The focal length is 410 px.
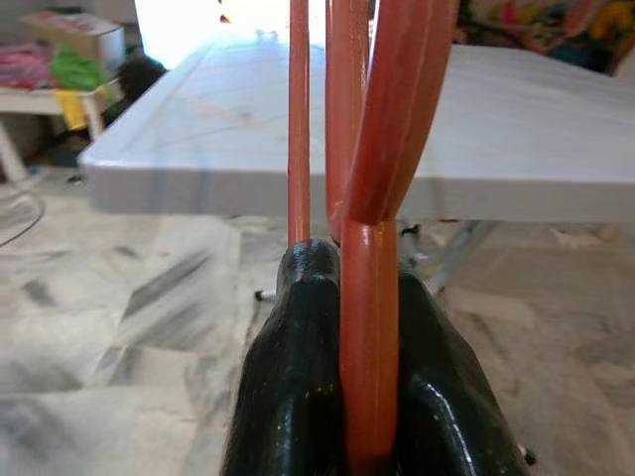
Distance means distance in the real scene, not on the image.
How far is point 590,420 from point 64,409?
1206 mm

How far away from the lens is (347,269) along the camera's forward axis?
59 millimetres

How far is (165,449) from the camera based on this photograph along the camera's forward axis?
83.3 cm

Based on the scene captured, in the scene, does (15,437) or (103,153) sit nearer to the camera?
(103,153)

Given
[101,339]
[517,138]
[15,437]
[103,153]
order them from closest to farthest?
1. [103,153]
2. [517,138]
3. [15,437]
4. [101,339]

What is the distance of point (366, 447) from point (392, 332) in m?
0.017

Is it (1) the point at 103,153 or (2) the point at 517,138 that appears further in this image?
(2) the point at 517,138

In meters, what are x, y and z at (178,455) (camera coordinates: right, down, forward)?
(-0.297, 0.451, 0.826)

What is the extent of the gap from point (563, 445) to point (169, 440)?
0.861 m

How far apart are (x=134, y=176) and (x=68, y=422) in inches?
32.28

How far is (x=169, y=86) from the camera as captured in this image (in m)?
0.481

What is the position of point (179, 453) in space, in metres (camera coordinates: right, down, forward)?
(-0.296, 0.448, 0.828)

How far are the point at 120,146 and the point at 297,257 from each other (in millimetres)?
274

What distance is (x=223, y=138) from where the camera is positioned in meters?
0.338

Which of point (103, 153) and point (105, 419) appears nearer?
point (103, 153)

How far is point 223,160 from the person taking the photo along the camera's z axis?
1.014 ft

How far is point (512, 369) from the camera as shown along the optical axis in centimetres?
105.5

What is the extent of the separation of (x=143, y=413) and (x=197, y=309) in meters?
0.323

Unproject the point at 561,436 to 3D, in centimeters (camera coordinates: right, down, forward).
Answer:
(54.0, 45.1, 90.5)

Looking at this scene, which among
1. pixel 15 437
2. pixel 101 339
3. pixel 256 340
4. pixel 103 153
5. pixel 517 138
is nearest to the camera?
pixel 256 340

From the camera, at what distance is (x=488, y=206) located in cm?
35.5

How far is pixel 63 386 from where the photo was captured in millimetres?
927

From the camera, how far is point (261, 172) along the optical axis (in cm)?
30.7
